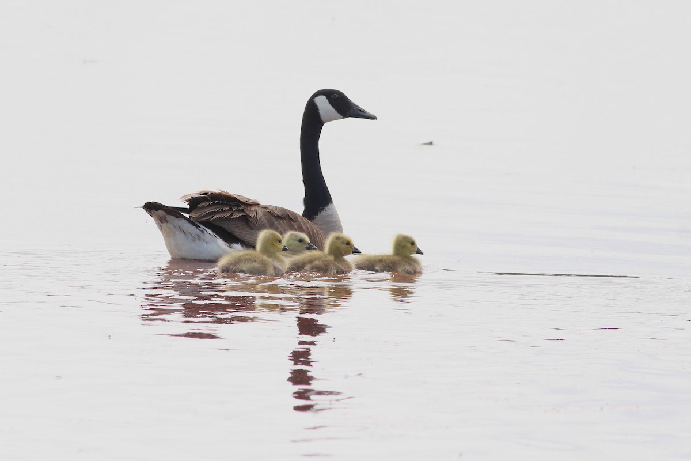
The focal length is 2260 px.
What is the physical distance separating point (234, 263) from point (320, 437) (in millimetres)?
9145

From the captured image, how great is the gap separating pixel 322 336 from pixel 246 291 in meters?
3.33

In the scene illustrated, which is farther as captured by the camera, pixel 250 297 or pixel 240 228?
pixel 240 228

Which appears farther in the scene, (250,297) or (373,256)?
(373,256)

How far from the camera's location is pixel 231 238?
21141 mm

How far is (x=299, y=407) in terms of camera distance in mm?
10539

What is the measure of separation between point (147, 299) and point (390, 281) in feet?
11.8

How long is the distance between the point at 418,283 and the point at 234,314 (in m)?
3.98

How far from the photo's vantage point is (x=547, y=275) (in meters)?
19.9

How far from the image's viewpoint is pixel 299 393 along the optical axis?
36.0 feet

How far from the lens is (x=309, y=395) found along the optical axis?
430 inches

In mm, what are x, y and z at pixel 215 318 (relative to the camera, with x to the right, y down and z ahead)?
(-833, 563, 14484)

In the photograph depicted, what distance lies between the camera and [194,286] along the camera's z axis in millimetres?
17328

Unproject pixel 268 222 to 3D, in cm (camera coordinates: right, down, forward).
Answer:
(-72, -8, 2114)

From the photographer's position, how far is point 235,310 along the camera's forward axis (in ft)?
49.8

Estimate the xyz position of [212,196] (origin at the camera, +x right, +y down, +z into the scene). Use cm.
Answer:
(-123, -31, 2084)

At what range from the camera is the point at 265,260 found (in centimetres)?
1902

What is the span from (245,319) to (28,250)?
19.2 ft

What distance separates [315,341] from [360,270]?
22.9ft

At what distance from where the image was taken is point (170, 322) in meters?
14.0
